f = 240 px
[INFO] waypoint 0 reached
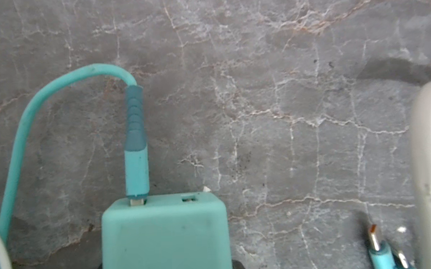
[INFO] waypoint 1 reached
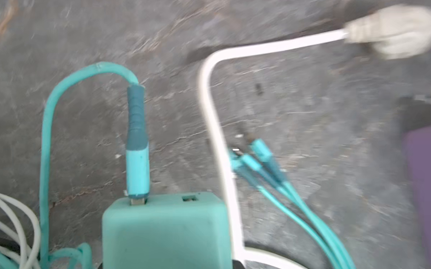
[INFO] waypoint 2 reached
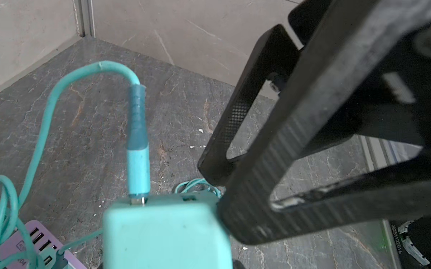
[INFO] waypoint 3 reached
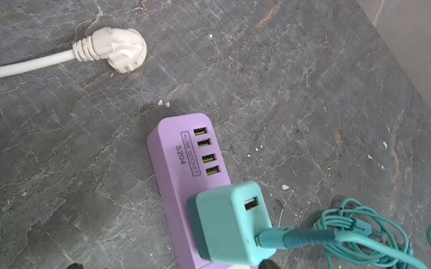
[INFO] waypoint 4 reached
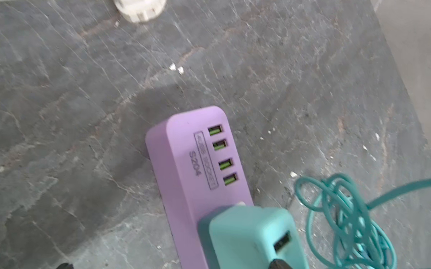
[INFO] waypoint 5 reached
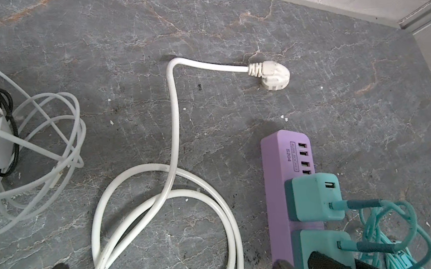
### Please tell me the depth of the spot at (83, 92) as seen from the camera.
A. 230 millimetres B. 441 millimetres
A

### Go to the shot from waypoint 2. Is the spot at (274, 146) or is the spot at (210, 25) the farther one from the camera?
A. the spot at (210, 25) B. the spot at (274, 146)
A

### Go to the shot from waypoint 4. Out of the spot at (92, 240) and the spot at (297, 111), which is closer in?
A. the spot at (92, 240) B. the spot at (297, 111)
A

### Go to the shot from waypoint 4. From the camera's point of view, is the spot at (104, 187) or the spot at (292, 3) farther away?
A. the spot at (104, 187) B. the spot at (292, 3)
B

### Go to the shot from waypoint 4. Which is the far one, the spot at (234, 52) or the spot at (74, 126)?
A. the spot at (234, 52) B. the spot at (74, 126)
A

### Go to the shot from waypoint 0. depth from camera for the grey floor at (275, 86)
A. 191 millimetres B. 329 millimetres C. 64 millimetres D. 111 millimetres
D

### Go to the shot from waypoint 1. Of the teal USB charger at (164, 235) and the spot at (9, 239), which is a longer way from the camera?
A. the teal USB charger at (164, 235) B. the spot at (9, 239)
B

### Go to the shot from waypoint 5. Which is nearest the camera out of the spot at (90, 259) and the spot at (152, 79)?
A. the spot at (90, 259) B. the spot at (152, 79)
A

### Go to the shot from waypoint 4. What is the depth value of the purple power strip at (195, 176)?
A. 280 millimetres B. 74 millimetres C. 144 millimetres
C

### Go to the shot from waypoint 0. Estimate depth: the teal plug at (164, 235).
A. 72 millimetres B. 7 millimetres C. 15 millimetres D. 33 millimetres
A

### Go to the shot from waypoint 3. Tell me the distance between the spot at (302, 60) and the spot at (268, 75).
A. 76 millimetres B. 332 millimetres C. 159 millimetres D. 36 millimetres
A

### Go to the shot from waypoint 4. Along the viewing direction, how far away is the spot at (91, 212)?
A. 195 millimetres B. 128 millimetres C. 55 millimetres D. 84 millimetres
B

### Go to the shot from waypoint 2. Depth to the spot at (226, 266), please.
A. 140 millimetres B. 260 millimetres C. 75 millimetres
C

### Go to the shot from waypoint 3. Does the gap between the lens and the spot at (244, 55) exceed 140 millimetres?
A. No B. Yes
B

